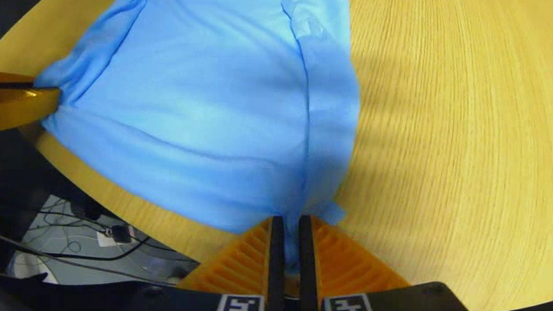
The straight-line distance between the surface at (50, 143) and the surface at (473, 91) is 0.34 m.
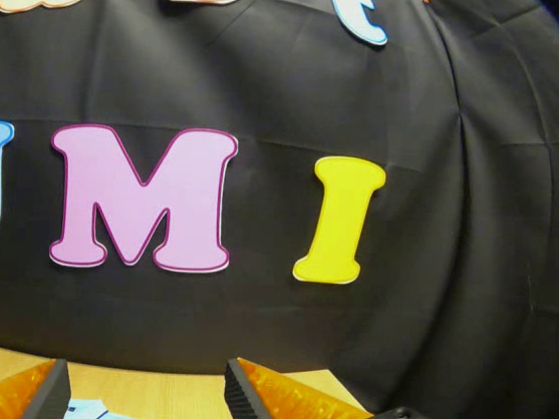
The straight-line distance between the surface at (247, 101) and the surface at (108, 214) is 0.37 m.
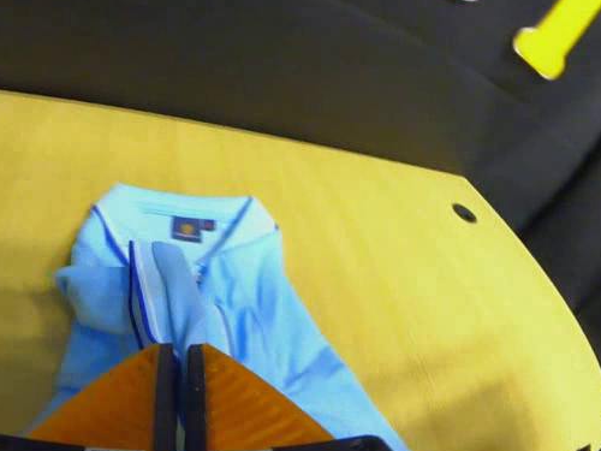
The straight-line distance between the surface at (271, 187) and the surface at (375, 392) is 0.28 m.
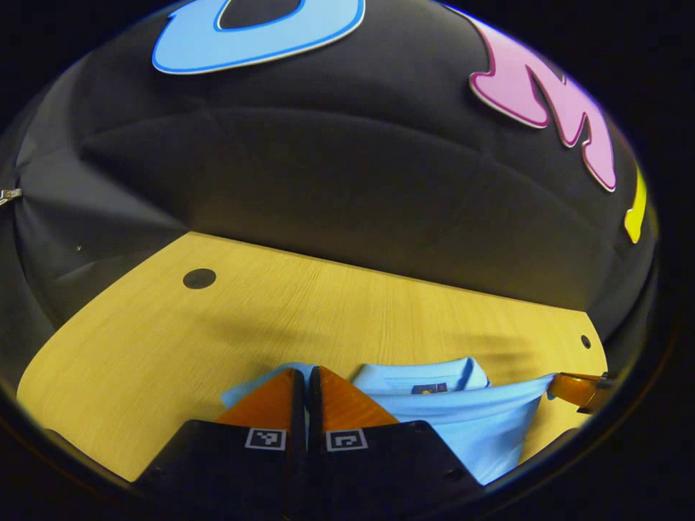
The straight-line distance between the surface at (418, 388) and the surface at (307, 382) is 0.16 m.
